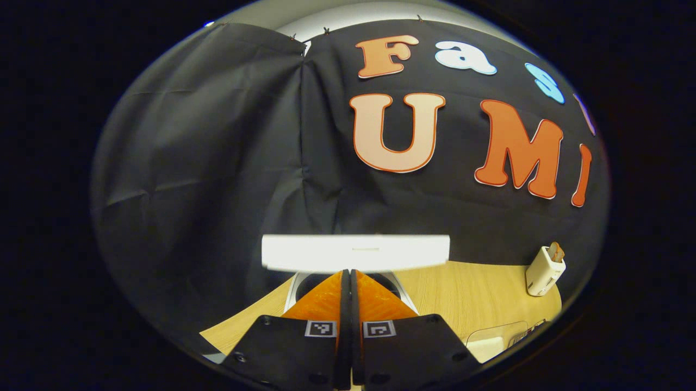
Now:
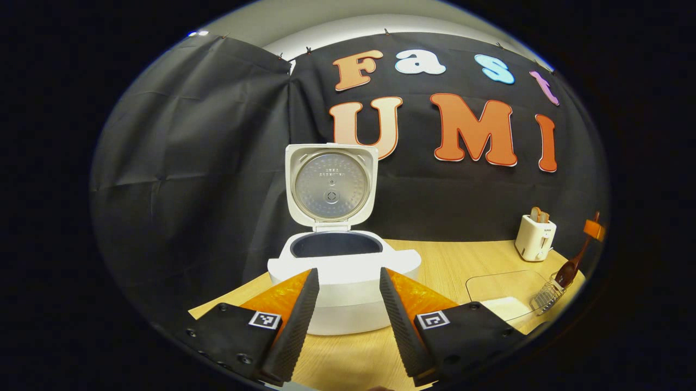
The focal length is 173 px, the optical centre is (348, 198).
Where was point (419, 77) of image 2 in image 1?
[466, 74]
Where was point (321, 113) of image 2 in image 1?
[340, 104]
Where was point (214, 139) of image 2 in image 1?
[208, 137]
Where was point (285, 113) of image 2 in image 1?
[296, 101]
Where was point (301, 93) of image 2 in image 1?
[316, 77]
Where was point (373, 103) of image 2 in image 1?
[407, 99]
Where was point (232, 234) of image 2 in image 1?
[234, 244]
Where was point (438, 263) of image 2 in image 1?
[450, 290]
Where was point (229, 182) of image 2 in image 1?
[228, 187]
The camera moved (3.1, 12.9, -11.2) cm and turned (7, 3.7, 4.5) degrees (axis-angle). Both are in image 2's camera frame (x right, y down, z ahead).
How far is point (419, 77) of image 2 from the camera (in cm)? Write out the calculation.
Same point in image 1: (466, 74)
Lens distortion: too large to triangulate
Depth by eye: about 51.5 cm
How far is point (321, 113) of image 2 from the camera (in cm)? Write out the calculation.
Same point in image 1: (340, 104)
Lens distortion: too large to triangulate
Depth by eye: about 77.6 cm
